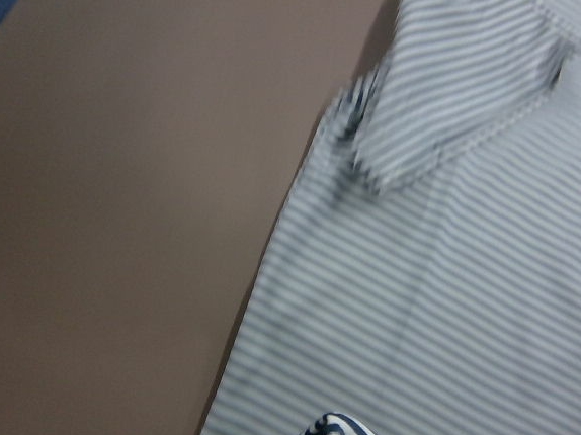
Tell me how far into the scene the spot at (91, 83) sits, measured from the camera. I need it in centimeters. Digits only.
26.2
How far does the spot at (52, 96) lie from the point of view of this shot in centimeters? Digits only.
25.8
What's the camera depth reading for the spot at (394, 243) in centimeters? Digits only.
26.8
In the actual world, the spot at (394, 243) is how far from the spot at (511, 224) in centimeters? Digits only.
7.8
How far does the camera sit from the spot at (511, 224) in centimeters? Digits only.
28.4
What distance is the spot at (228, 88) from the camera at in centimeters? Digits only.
27.2
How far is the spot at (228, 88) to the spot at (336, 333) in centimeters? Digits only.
15.0
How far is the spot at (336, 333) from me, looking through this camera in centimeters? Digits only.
25.1
